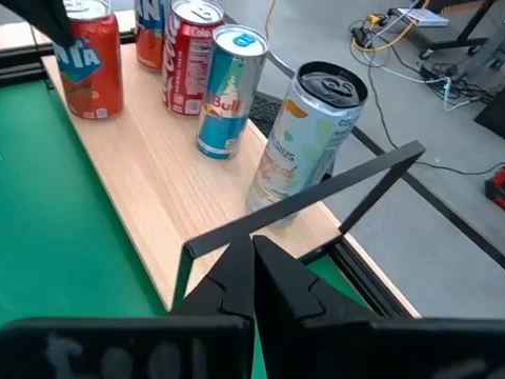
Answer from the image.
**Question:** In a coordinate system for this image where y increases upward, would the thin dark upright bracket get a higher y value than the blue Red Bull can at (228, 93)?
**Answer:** No.

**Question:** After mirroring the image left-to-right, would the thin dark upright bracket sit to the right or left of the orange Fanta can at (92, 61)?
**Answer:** Left.

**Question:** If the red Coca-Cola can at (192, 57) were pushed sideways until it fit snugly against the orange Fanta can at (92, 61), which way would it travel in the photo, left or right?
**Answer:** Left.

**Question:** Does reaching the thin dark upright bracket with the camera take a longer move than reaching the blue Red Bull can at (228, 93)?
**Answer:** No.

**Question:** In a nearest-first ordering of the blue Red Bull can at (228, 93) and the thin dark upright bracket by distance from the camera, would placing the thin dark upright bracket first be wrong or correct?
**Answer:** Correct.

